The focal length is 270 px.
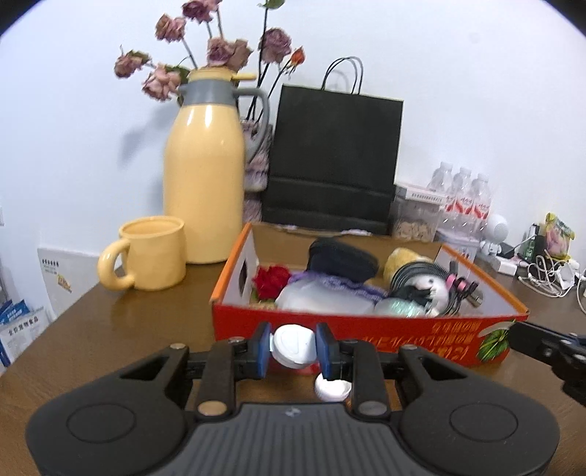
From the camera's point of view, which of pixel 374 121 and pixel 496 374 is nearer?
pixel 496 374

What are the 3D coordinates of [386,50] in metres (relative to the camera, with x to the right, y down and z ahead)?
(0.226, -0.519, 0.478)

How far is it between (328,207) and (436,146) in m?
0.34

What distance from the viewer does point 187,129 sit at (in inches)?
13.45

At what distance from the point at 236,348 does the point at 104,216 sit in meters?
0.82

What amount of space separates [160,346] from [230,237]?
232 mm

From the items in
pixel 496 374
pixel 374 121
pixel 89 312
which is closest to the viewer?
pixel 496 374

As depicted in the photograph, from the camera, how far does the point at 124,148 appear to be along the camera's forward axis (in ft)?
1.98

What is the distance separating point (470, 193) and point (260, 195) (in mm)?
526

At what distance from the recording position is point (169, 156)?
0.35 m

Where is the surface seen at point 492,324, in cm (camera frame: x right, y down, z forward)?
(19.3, 5.9, 20.9)

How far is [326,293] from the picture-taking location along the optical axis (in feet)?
0.90

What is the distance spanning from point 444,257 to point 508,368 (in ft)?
0.72

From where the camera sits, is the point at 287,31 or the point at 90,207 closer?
the point at 287,31

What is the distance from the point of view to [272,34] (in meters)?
0.34

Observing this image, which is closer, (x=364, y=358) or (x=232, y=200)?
(x=364, y=358)

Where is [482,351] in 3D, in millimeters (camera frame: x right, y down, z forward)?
(199, 91, 225)

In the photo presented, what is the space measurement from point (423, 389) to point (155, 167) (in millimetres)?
748

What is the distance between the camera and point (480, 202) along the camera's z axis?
567mm

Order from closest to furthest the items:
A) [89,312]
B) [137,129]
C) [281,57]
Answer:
[89,312]
[281,57]
[137,129]

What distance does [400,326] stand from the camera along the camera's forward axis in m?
0.20

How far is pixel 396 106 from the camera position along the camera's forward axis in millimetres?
439

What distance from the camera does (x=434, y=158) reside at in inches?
22.86
